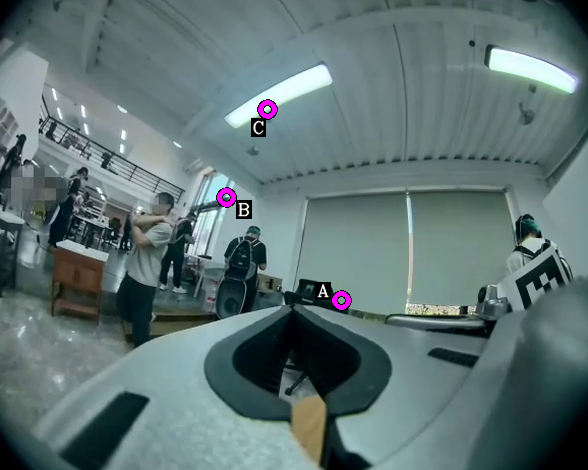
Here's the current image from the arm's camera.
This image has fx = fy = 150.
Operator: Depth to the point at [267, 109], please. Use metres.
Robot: 1.21 meters.
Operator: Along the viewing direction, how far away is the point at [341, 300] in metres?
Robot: 2.16 meters.
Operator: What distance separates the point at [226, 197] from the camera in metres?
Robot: 4.33 meters.
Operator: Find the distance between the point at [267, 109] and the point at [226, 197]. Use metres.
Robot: 3.60 meters.
